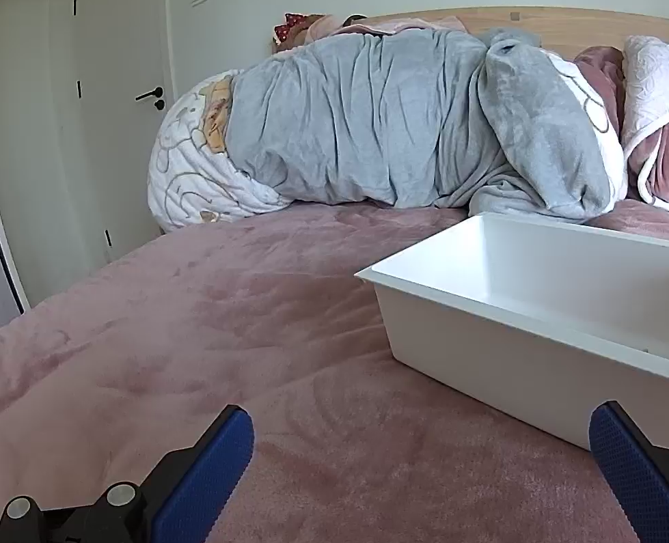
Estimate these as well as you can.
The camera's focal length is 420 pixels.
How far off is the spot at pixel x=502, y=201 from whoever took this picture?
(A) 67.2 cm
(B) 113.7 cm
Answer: (A) 67.2 cm
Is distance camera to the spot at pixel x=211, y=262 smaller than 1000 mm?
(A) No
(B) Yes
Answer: (B) Yes
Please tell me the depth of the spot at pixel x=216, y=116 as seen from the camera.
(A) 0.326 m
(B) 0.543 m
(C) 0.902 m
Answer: (C) 0.902 m
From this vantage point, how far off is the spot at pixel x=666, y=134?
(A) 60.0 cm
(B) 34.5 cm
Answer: (A) 60.0 cm
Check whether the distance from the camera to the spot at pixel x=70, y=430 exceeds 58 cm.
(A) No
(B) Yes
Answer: (A) No
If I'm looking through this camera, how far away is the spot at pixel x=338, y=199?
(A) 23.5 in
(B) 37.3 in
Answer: (B) 37.3 in
